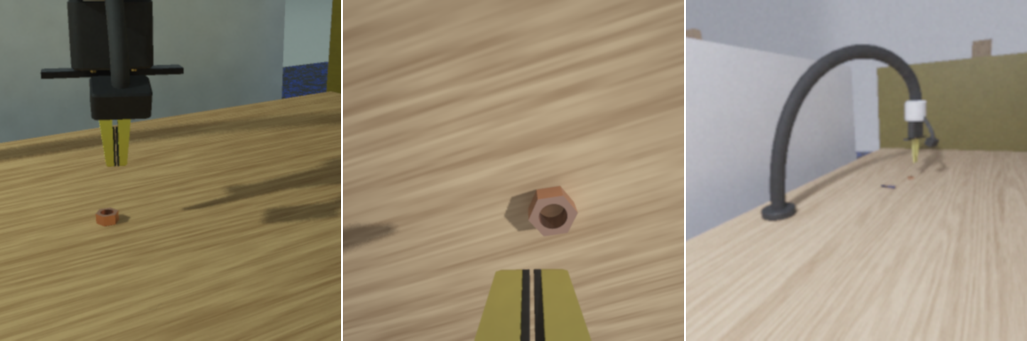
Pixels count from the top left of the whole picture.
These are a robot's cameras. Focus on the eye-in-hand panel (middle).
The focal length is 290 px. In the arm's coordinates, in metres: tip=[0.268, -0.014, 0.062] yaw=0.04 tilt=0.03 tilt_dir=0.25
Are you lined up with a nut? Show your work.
Nut: at (555, 221)
Going straight down, the gripper lands at: (526, 181)
Error right in the image ≈ 0.013 m
Error up in the image ≈ -0.019 m
Image right, in the arm's axes = (cos(yaw), sin(yaw)) = (cos(0.04), sin(0.04)) = (0.999, 0.040)
Image up, in the arm's axes = (-sin(yaw), cos(yaw)) = (-0.040, 0.999)
Move = error right * image right + error up * image up = 0.013 * (0.999, 0.040) + (-0.019) * (-0.040, 0.999) = (0.014, -0.018) m
Target = tip + move = (0.268, -0.014) + (0.014, -0.018) = (0.282, -0.032) m
Length of the move = sqrt(0.014^2 + (-0.018)^2) = 0.023 m
Lined up (within 0.02 m)? 0.023 >= 0.02, so no
